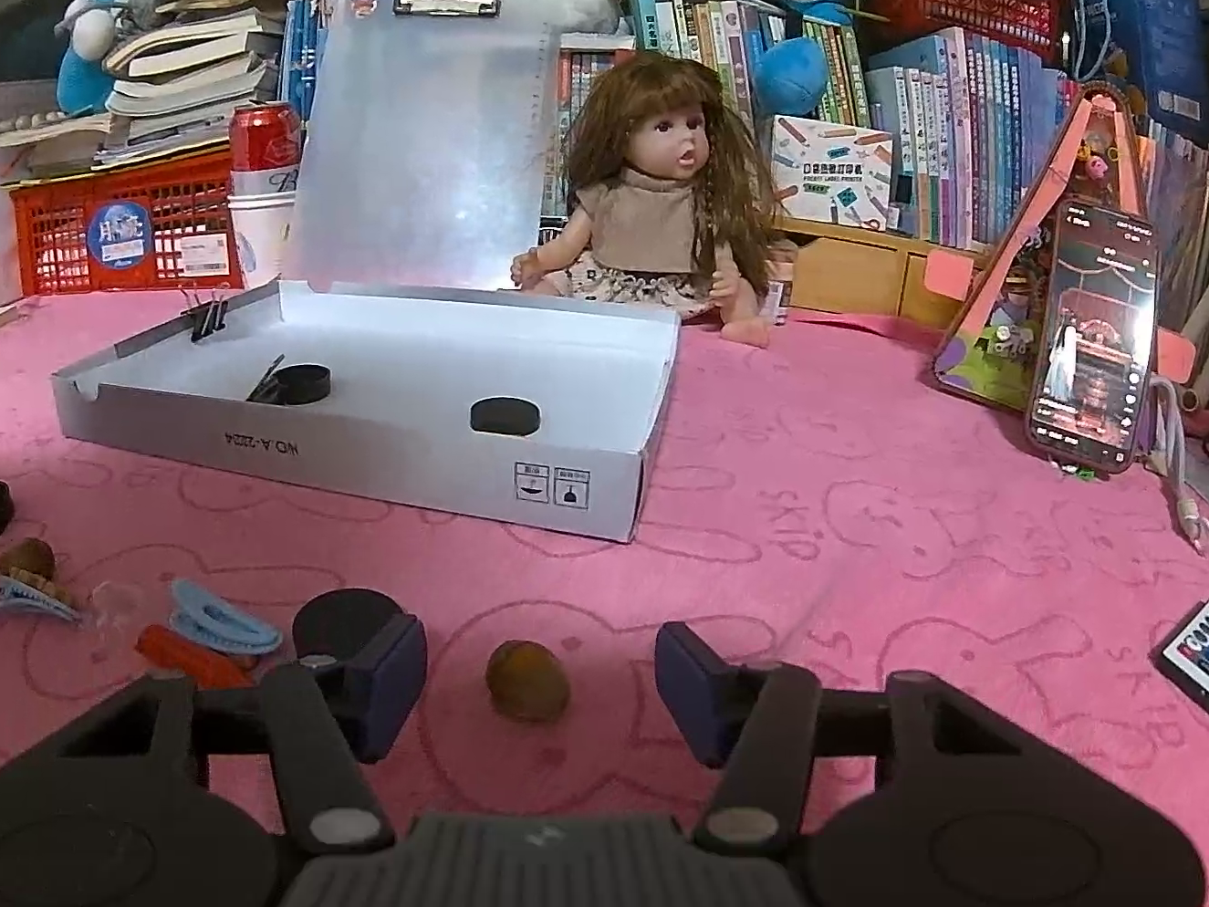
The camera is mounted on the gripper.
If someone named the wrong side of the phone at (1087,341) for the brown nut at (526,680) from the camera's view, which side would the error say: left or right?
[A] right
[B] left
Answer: [A] right
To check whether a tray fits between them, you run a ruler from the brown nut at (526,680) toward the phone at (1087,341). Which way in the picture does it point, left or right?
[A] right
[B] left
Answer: [A] right
